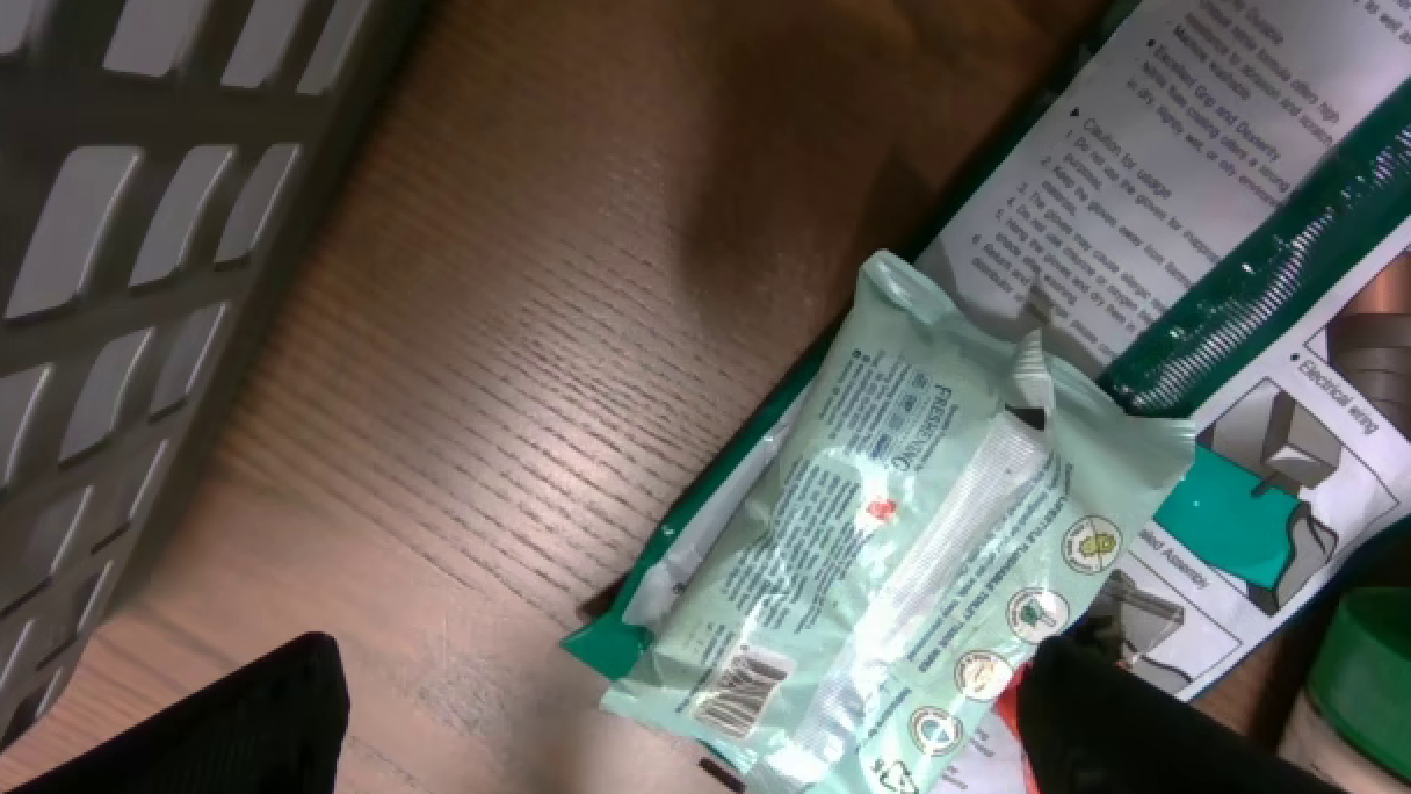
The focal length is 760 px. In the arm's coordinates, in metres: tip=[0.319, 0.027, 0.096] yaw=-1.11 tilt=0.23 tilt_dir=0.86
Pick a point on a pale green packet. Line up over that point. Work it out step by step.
Pale green packet: pixel (920, 542)
Where the gripper would land: (709, 440)
Error right in the picture ≈ 0.048 m
Error up in the picture ≈ -0.011 m
Picture right, in the arm's axes = (cos(yaw), sin(yaw)) = (cos(-1.11), sin(-1.11)) = (0.445, -0.896)
Picture up, in the arm's axes = (-sin(yaw), cos(yaw)) = (0.896, 0.445)
Move = error right × picture right + error up × picture up = 0.048 × (0.445, -0.896) + (-0.011) × (0.896, 0.445) = (0.012, -0.048) m
Goal = tip + move = (0.319, 0.027) + (0.012, -0.048) = (0.331, -0.021) m
Length of the move = √(0.012² + (-0.048)²) = 0.049 m
Already lined up (within 0.02 m)? 0.049 ≥ 0.02, so no
